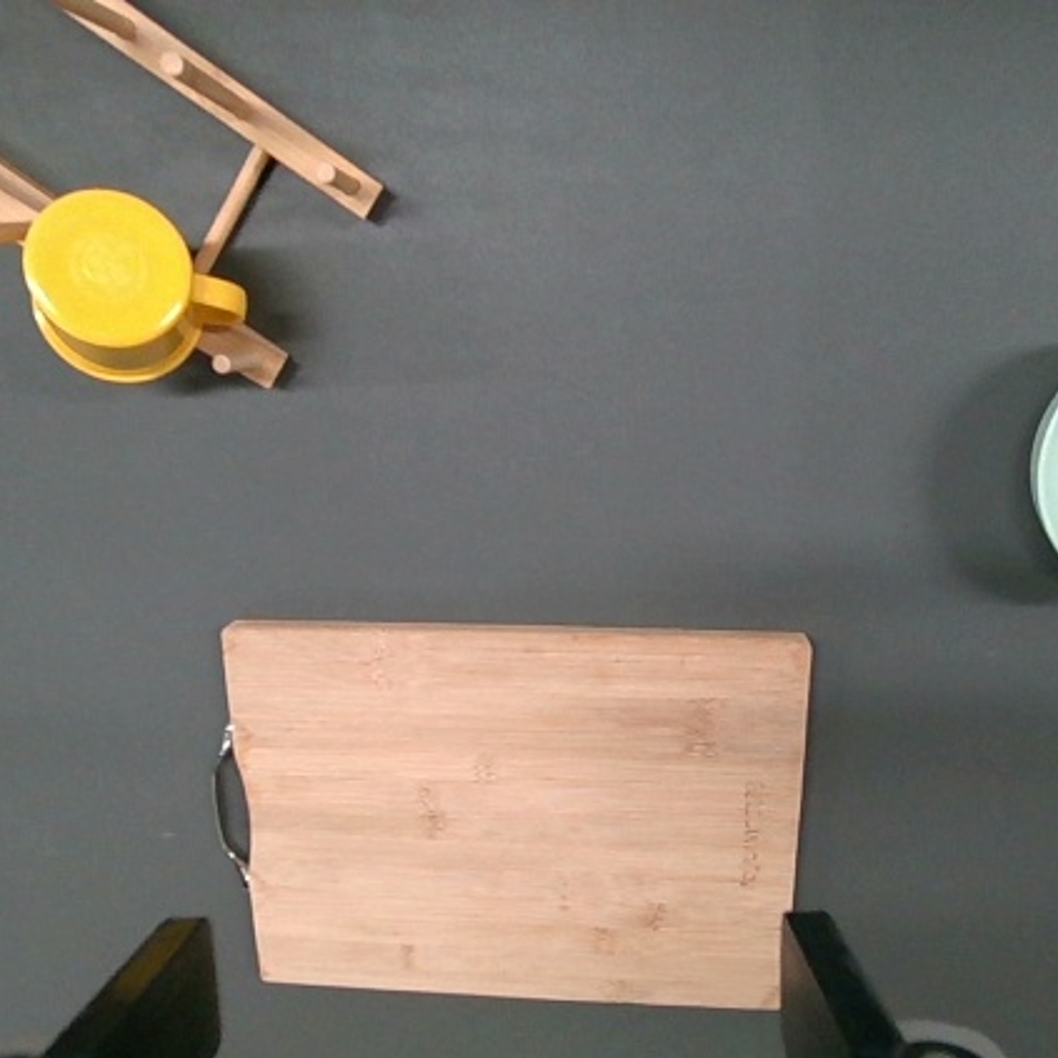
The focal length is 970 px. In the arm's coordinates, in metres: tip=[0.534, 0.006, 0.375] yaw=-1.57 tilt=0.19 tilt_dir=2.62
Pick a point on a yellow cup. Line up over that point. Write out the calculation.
Yellow cup: at (123, 306)
Where the gripper would land: (610, 548)
Gap right in the image ≈ -0.202 m
Gap up in the image ≈ 0.128 m
Image right, in the arm's axes = (cos(yaw), sin(yaw)) = (cos(-1.57), sin(-1.57)) = (0.001, -1.000)
Image up, in the arm's axes = (-sin(yaw), cos(yaw)) = (1.000, 0.001)
Move = gap right · image right + gap up · image up = -0.202 · (0.001, -1.000) + 0.128 · (1.000, 0.001) = (0.128, 0.202) m
New position = tip + move = (0.534, 0.006) + (0.128, 0.202) = (0.662, 0.208) m
Length of the move = √(0.128² + 0.202²) = 0.239 m
Lined up to begin with (within 0.02 m)? 0.239 ≥ 0.02, so no
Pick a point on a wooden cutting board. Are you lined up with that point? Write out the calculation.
Wooden cutting board: at (501, 811)
Where the gripper would land: (610, 548)
Gap right in the image ≈ -0.064 m
Gap up in the image ≈ -0.154 m
Image right, in the arm's axes = (cos(yaw), sin(yaw)) = (cos(-1.57), sin(-1.57)) = (0.001, -1.000)
Image up, in the arm's axes = (-sin(yaw), cos(yaw)) = (1.000, 0.001)
Move = gap right · image right + gap up · image up = -0.064 · (0.001, -1.000) + (-0.154) · (1.000, 0.001) = (-0.154, 0.064) m
New position = tip + move = (0.534, 0.006) + (-0.154, 0.064) = (0.380, 0.070) m
Length of the move = √((-0.154)² + 0.064²) = 0.167 m
Lined up (within 0.02 m)? 0.167 ≥ 0.02, so no
